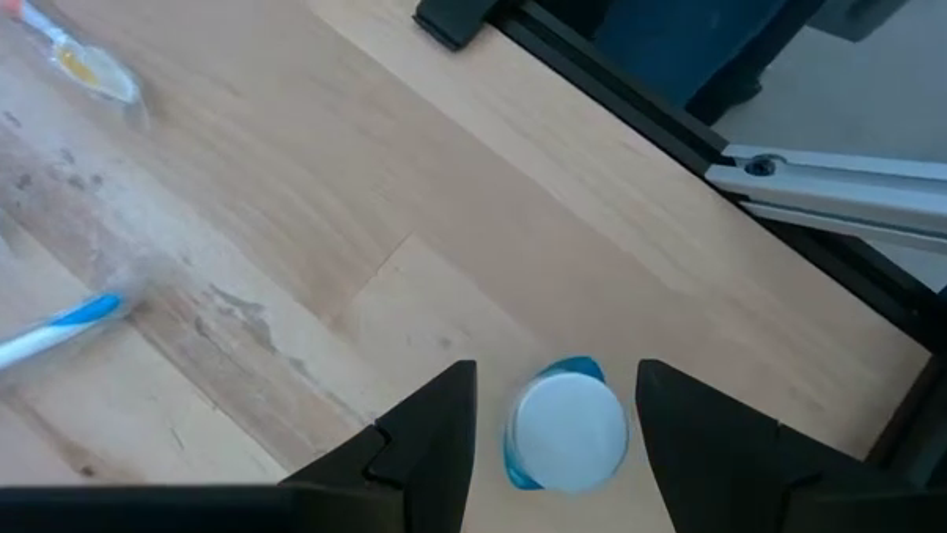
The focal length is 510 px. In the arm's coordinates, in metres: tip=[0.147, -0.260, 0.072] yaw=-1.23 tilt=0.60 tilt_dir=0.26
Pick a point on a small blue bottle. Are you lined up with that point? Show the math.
Small blue bottle: pixel (567, 431)
Going straight down, the gripper lands at: (554, 376)
Error right in the picture ≈ -0.001 m
Error up in the picture ≈ -0.011 m
Picture right, in the arm's axes = (cos(yaw), sin(yaw)) = (cos(-1.23), sin(-1.23)) = (0.334, -0.942)
Picture up, in the arm's axes = (-sin(yaw), cos(yaw)) = (0.942, 0.334)
Move = error right × picture right + error up × picture up = -0.001 × (0.334, -0.942) + (-0.011) × (0.942, 0.334) = (-0.011, -0.003) m
New position = tip + move = (0.147, -0.260) + (-0.011, -0.003) = (0.136, -0.263) m
Distance to move = √((-0.011)² + (-0.003)²) = 0.011 m
Lined up (within 0.02 m)? 0.011 < 0.02, so yes
